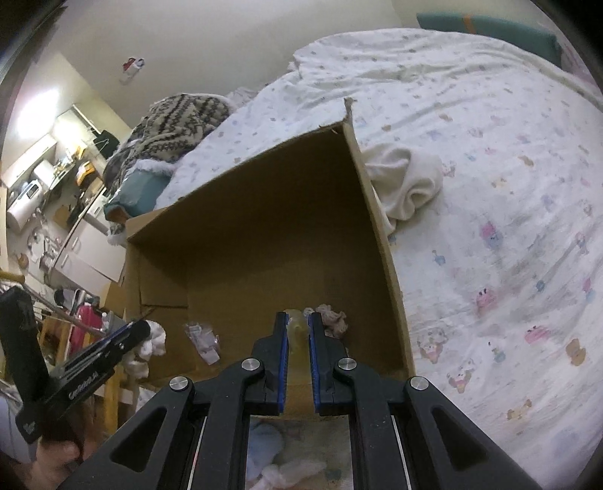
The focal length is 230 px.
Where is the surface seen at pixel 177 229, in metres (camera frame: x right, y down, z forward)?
(-0.141, -0.036, 0.240)

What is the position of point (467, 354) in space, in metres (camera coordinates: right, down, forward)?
(0.148, 0.082, 0.153)

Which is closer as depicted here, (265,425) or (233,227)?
(265,425)

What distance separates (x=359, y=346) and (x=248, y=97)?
139.9cm

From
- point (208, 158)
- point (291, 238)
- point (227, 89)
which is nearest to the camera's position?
point (291, 238)

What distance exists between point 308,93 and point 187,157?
17.49 inches

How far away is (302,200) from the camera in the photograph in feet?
0.75

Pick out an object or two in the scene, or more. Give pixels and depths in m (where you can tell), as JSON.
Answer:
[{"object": "small clear packet", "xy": [202, 339]}, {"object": "pale yellow sponge", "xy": [296, 332]}, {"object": "cream cloth", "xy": [407, 185], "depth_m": 0.210}]

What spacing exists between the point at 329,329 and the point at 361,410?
0.15 meters

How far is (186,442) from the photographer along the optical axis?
4.7cm

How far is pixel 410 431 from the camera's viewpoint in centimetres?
5.1

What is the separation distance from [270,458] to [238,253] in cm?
23.4

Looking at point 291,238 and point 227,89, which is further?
point 227,89

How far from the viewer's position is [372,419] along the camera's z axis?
0.05 m

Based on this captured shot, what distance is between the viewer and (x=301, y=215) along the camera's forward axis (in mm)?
252

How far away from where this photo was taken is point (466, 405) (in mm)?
119

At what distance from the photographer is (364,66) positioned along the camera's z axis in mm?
676

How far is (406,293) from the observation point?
207mm
